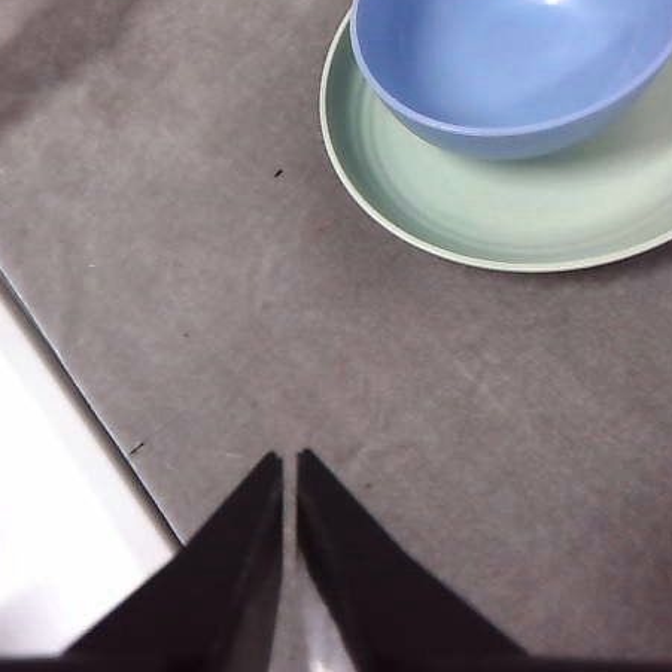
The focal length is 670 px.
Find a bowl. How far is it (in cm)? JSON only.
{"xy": [523, 49], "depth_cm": 31.9}
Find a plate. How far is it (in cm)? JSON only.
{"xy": [498, 210], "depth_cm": 31.1}
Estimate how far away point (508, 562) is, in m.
0.26
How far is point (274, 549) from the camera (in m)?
0.10
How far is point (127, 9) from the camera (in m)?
0.43
